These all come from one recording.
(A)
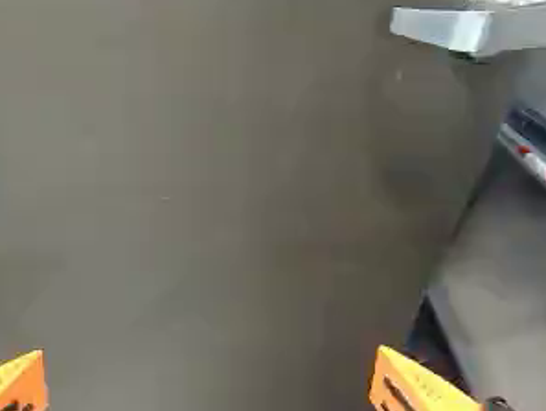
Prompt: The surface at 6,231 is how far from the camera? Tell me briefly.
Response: Roughly 10.3 inches.

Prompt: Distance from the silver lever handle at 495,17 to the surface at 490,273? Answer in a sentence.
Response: My estimate is 46.9 inches.

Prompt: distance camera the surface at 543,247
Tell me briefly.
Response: About 46.0 inches from the camera.

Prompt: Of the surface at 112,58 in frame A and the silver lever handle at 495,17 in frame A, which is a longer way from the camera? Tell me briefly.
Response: the silver lever handle at 495,17 in frame A

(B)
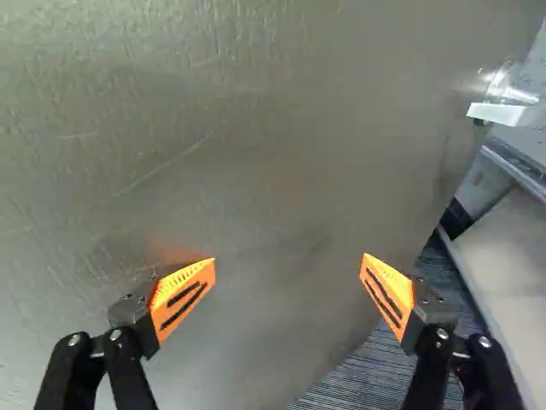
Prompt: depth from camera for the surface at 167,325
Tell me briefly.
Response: About 5.0 inches from the camera.

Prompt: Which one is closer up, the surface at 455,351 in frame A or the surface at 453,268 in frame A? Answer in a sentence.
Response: The surface at 455,351 in frame A is closer to the camera.

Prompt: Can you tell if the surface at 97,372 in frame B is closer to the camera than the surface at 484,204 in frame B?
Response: Yes

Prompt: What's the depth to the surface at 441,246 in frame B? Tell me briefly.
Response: 52.7 inches from the camera.

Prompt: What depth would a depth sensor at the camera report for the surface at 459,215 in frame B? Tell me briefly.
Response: 60.6 inches, roughly.

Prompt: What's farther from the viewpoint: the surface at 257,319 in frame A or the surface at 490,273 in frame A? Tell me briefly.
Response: Looks like the surface at 490,273 in frame A.

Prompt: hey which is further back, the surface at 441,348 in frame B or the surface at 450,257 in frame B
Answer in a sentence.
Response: The farther one is the surface at 450,257 in frame B.

